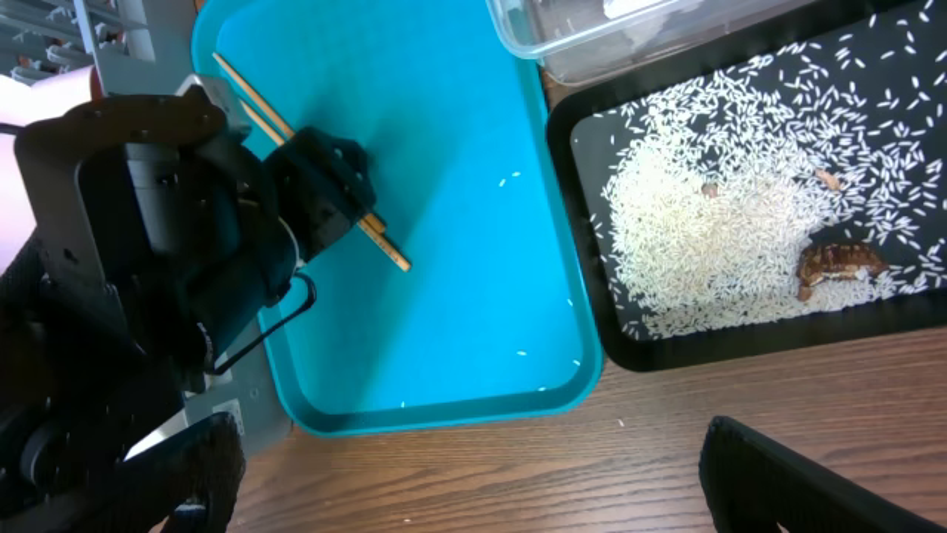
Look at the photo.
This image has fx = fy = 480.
* **sideways alignment to the black tray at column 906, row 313 (centimeters; count left as positive):** -25.5
* **gripper advance to level with the black tray (centimeters):** 17.2
